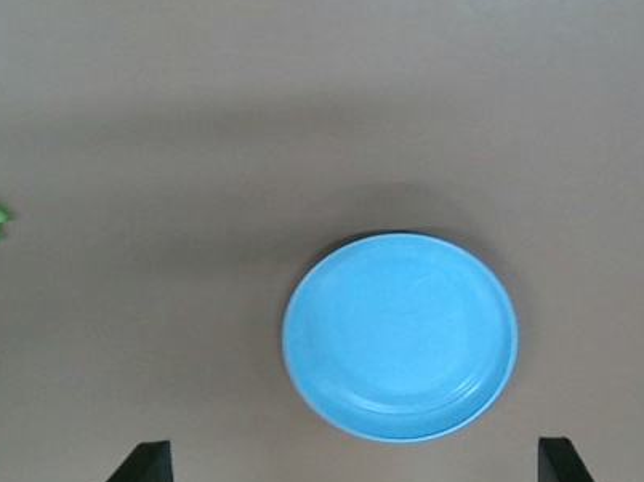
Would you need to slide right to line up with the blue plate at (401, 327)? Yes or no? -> yes
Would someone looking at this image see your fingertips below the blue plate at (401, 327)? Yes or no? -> yes
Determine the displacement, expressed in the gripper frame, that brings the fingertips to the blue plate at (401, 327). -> 0.7 inches to the right, 2.9 inches down and 14.8 inches forward
